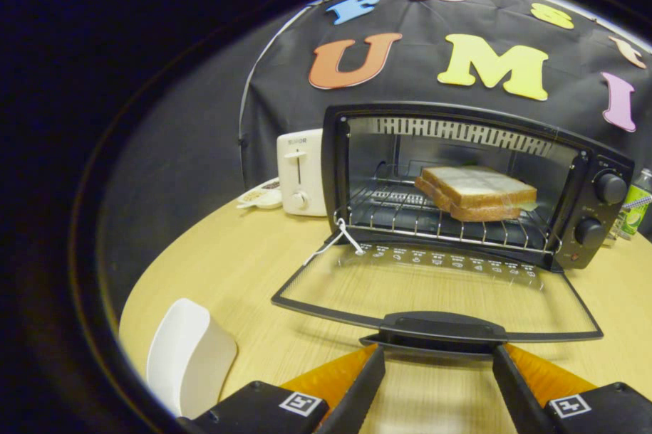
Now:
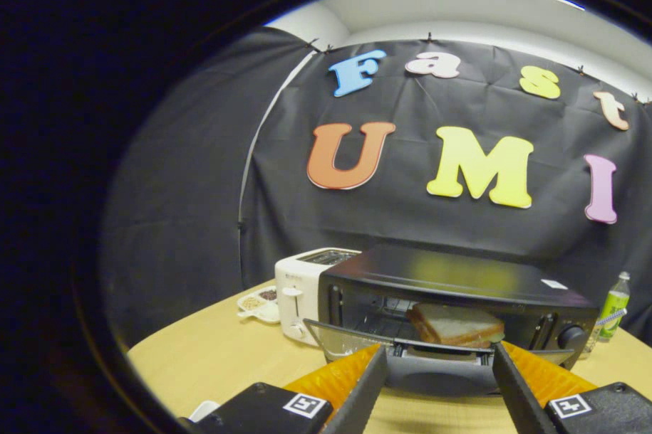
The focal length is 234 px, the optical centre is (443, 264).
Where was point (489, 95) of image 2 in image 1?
[500, 15]
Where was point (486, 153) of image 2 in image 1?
[498, 55]
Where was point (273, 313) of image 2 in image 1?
[275, 198]
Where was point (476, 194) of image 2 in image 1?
[489, 84]
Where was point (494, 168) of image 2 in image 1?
[508, 66]
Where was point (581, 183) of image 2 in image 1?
[599, 91]
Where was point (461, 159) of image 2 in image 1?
[472, 57]
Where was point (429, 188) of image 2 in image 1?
[439, 78]
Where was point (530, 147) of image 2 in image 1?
[545, 56]
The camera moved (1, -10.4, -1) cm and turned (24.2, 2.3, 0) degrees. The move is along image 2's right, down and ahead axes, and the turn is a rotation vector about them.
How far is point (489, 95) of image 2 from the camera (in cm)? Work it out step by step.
Match in image 1: (500, 15)
Lens distortion: too large to triangulate
Depth by eye ≈ 66.4 cm
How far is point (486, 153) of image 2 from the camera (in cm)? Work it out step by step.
Match in image 1: (498, 55)
Lens distortion: too large to triangulate
Depth by eye ≈ 69.4 cm
